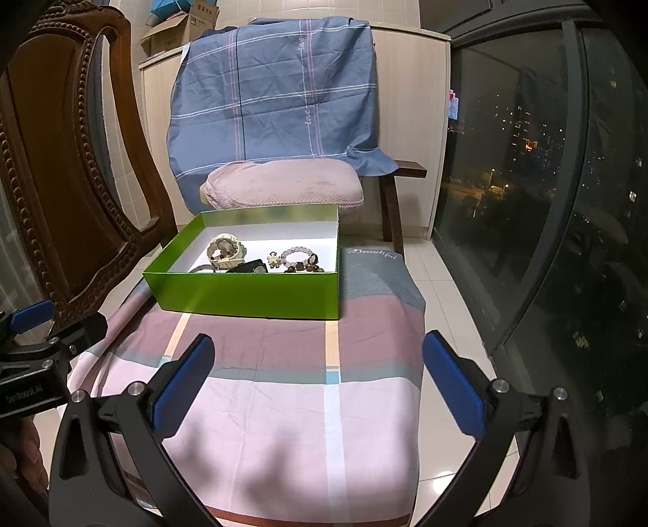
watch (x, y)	(225, 249)
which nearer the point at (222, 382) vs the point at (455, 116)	the point at (222, 382)
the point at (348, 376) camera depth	0.238 m
